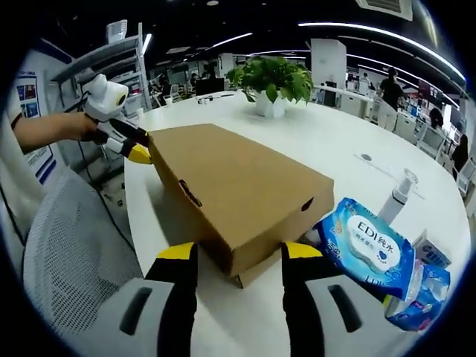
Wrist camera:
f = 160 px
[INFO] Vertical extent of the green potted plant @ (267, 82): 24.9 cm.
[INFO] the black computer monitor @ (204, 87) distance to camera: 266.7 cm.
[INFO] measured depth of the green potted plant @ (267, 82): 53.4 cm.
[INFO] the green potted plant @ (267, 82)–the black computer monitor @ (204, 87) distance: 264.8 cm.
